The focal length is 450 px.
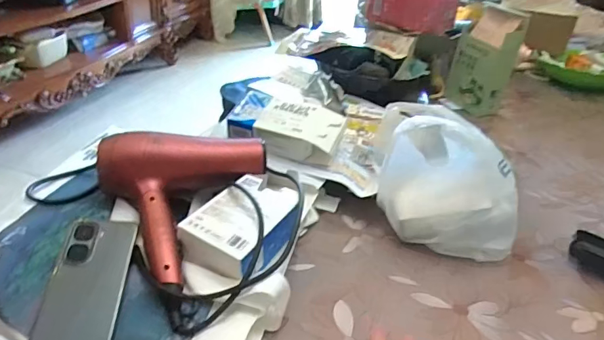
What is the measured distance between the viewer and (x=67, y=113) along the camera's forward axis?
5.805 feet

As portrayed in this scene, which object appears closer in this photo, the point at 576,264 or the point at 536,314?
the point at 536,314

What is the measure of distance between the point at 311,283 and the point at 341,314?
53 mm

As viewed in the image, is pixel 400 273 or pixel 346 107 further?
pixel 346 107

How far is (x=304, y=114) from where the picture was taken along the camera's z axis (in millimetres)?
681

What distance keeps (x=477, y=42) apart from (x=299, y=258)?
635 mm

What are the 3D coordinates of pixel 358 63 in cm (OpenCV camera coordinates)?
(10.9, -20.6, 87.7)

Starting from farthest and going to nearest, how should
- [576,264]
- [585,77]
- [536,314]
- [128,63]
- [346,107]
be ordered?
[128,63]
[585,77]
[346,107]
[576,264]
[536,314]

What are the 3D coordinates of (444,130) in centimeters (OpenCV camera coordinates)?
(16.2, -4.5, 51.5)

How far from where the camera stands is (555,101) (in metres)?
1.087

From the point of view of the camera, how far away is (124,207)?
57.3 centimetres

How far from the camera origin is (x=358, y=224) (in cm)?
62.6

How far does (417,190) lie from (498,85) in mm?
504

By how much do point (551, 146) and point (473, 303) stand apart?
50.5 cm

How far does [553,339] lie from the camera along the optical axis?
486 millimetres

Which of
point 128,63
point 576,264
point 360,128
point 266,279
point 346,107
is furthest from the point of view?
point 128,63

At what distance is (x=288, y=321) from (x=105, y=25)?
2.022 meters

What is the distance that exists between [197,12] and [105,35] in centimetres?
72.2

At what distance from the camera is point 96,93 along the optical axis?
1906 millimetres

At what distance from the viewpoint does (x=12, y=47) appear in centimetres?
161.3

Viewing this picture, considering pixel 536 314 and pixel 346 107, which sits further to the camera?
pixel 346 107

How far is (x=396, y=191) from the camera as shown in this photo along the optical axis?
567 mm

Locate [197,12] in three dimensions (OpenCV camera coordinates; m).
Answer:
(-0.618, -0.934, 2.678)
